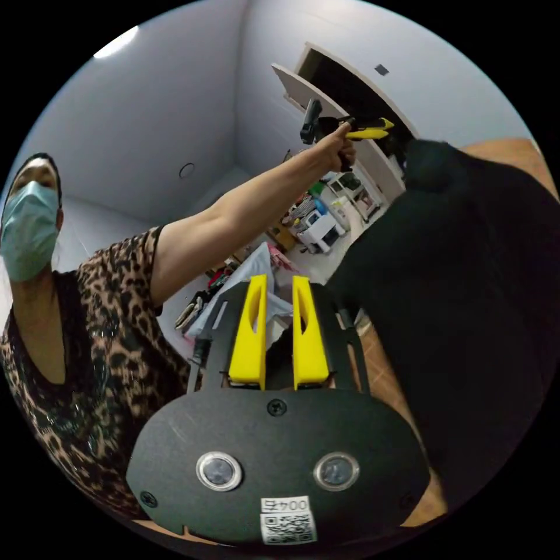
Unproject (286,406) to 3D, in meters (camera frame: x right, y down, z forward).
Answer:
(0.002, 0.041, 0.045)

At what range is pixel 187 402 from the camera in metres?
0.043

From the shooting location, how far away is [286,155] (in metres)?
2.899

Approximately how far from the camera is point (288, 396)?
0.157 feet

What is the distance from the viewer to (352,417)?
4.1 cm

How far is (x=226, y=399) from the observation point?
46mm

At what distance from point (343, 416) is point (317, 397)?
0.012 metres

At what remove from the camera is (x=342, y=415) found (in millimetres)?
42

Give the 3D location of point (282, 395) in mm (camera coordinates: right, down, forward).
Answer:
(0, 38, 49)

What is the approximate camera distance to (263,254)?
1.477 m

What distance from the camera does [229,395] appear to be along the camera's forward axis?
0.047m

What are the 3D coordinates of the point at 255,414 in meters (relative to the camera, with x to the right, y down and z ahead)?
(-0.008, 0.042, 0.043)

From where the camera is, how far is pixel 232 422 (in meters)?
0.040
